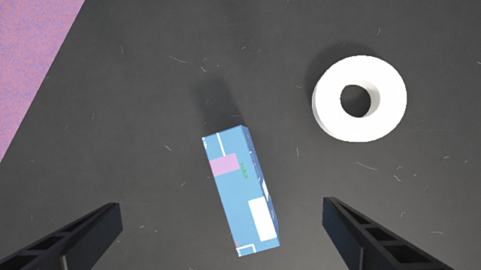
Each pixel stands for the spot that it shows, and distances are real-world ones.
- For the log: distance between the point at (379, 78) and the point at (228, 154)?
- Roughly 0.137 metres
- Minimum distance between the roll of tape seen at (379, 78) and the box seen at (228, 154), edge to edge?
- Roughly 0.061 metres
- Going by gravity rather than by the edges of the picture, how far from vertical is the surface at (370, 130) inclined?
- Roughly 90°
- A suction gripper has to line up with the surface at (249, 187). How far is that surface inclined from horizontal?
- Roughly 0°
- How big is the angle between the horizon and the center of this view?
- Roughly 83°
